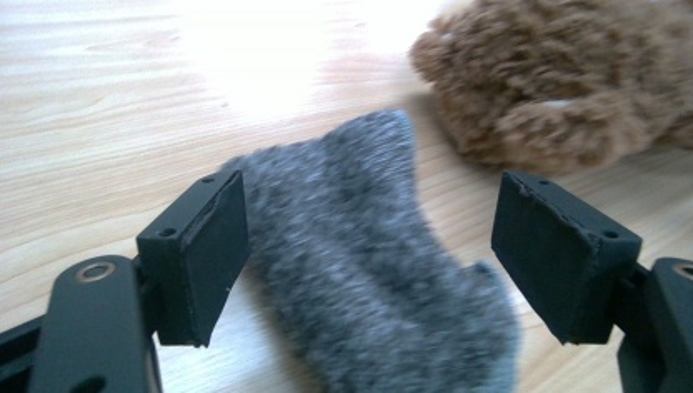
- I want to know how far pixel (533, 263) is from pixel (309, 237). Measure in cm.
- 8.9 cm.
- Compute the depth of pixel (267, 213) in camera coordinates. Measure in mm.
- 158 mm.
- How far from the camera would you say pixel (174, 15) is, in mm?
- 310 mm.
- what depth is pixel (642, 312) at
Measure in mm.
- 66 mm.
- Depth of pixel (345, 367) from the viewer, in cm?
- 13.0 cm.
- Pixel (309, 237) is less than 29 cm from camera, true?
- Yes.
